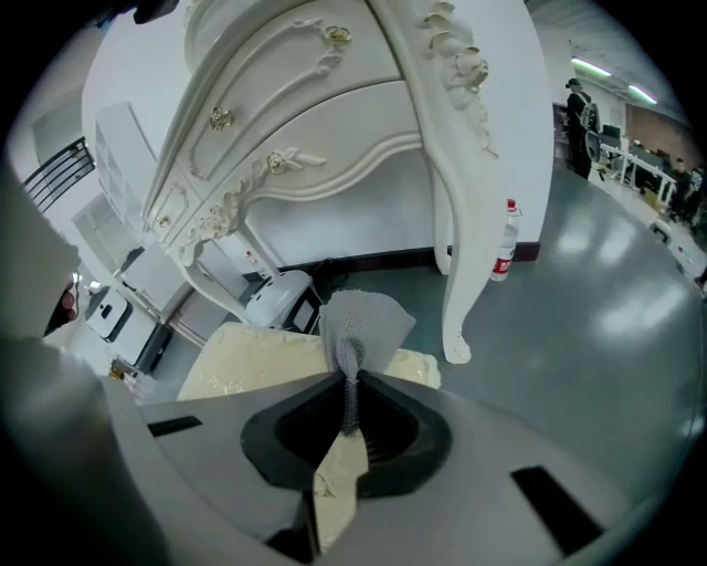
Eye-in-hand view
Prompt: Let me check the distance from pixel [257, 358] to the cloth located at [359, 322].
Response: 0.130 metres

Prompt: Need depth of pixel [310, 329] from the camera.
Response: 0.700 metres

Prompt: Could you estimate how far pixel [219, 341] is from the camera?
Response: 0.201 metres

